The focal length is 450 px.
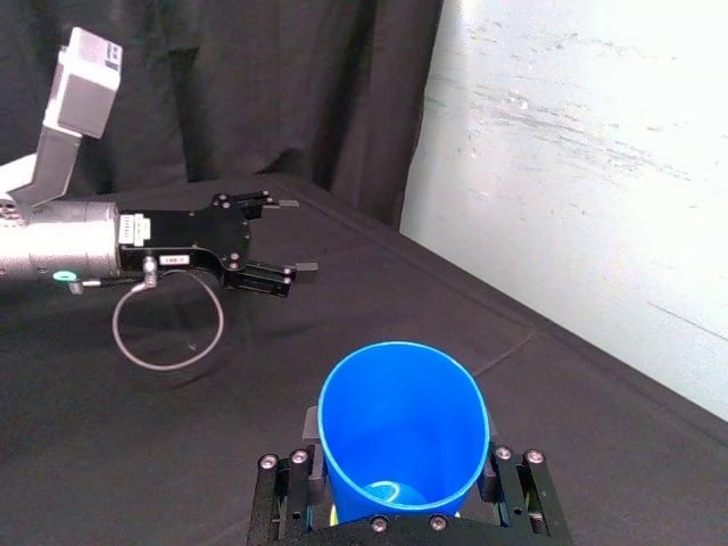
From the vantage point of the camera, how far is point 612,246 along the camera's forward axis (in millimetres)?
706

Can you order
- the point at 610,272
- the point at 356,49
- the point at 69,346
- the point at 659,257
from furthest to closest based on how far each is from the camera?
the point at 356,49 → the point at 610,272 → the point at 659,257 → the point at 69,346

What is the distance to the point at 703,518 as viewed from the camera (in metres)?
0.33

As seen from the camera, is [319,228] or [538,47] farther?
[538,47]

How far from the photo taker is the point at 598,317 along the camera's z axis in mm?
754

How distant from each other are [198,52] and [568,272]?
70.8cm

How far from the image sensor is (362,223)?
0.70 meters

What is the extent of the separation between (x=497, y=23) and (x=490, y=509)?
2.516 ft

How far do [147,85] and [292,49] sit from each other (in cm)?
23.9

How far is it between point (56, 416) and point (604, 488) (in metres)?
0.42

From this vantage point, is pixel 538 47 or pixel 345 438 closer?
pixel 345 438

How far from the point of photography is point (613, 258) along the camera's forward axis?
70.9 cm

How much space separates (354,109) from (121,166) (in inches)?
16.76

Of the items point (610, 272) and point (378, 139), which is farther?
point (378, 139)

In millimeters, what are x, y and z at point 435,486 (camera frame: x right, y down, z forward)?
(28, 87, 187)

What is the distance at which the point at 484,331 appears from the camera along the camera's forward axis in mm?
495

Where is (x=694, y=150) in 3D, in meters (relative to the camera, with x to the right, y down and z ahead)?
(0.435, -0.173, 0.592)

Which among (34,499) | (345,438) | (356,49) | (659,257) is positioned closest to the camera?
(345,438)

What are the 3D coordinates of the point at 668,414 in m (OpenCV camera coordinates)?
(0.278, 0.125, 0.412)

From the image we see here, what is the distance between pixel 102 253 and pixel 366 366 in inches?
9.48

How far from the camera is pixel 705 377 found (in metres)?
0.65

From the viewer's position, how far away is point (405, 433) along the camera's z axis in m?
0.19

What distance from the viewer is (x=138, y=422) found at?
0.34 metres
